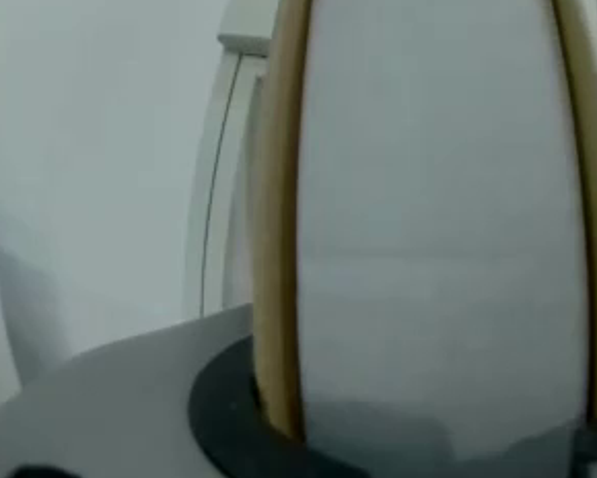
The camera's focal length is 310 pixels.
pixel (163, 124) compared to the book at (437, 149), nearer	the book at (437, 149)
Euclidean pixel (435, 99)–the book at (437, 149)	0.011 m
pixel (299, 159)–pixel (365, 143) distance	0.015 m
pixel (299, 159) depth estimate	0.069 m
depth of pixel (499, 159)	0.049 m
